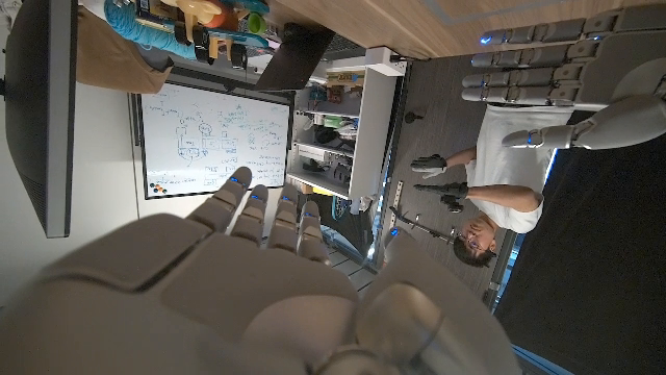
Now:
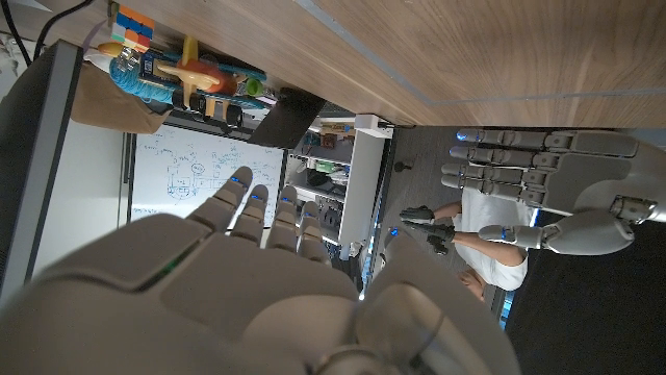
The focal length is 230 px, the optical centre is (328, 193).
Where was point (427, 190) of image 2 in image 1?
[438, 140]
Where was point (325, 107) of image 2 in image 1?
[332, 44]
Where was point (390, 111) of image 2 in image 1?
[404, 41]
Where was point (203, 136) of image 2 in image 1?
[207, 95]
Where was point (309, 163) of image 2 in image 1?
[316, 118]
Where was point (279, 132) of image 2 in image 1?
[285, 76]
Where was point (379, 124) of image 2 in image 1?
[391, 58]
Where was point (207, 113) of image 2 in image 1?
[211, 54]
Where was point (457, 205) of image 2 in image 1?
[471, 151]
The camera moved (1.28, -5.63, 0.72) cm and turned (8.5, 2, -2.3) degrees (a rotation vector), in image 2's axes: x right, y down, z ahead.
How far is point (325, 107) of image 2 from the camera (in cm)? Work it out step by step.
Same point in image 1: (332, 44)
Lens distortion: small, but non-square pixels can throw off triangulation
Estimated depth ≈ 84.6 cm
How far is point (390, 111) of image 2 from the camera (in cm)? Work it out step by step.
Same point in image 1: (404, 41)
Lens distortion: small, but non-square pixels can throw off triangulation
Estimated depth ≈ 66.8 cm
